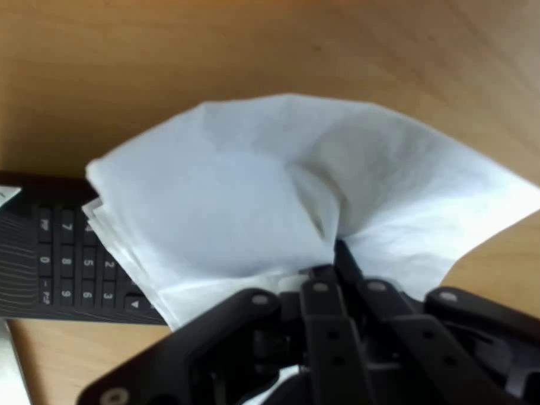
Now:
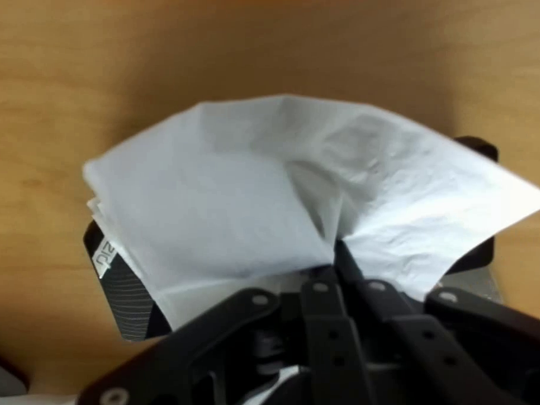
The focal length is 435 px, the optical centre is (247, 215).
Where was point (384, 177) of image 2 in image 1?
moved
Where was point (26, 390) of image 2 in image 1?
out of view
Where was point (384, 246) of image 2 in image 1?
moved
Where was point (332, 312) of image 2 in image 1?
on the gripper
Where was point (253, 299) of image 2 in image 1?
on the gripper
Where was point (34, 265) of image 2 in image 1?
out of view
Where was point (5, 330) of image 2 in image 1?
out of view
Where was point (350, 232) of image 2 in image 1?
moved
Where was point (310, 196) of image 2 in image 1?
moved
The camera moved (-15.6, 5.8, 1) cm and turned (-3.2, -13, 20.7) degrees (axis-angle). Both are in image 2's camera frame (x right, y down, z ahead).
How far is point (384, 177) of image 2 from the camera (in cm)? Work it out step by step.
Same point in image 1: it moved, so can't triangulate
Depth ≈ 15.1 cm
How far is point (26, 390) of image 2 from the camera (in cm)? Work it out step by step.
Same point in image 1: out of view, so can't triangulate
Depth ≈ 22.3 cm
